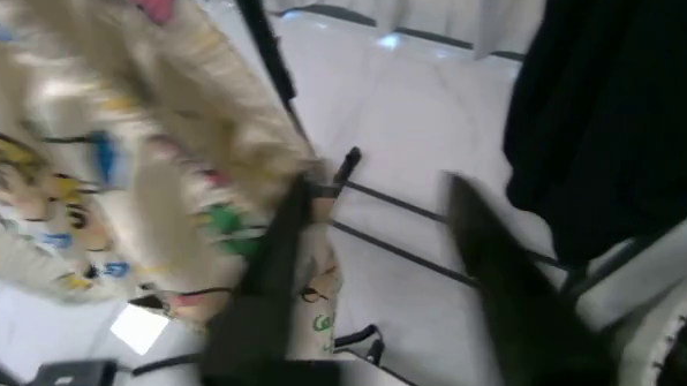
camera depth of the spot at <657, 264> - 3.2 ft
real distance the spot at <322, 28> to the spot at <657, 264> - 4.8 ft
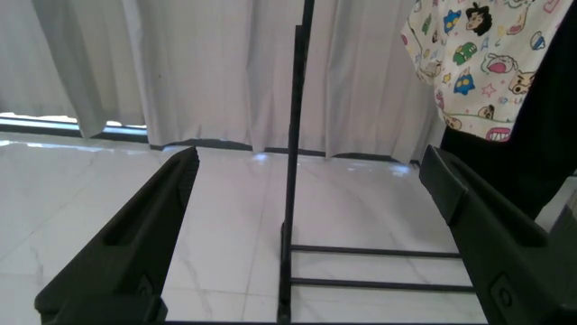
camera depth of the spot at <246, 143> - 5.4 ft
real distance the spot at <398, 109> to the spot at <405, 171> - 1.1 ft
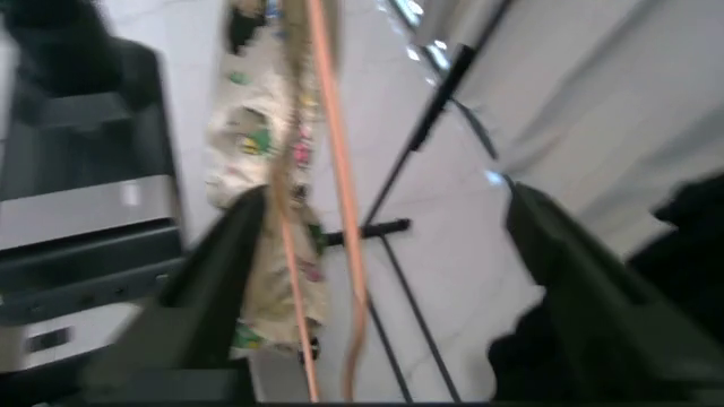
camera depth of the spot at <397, 85> - 6.1 ft
real distance the spot at <397, 85> to the spot at <539, 76> - 2.2 ft
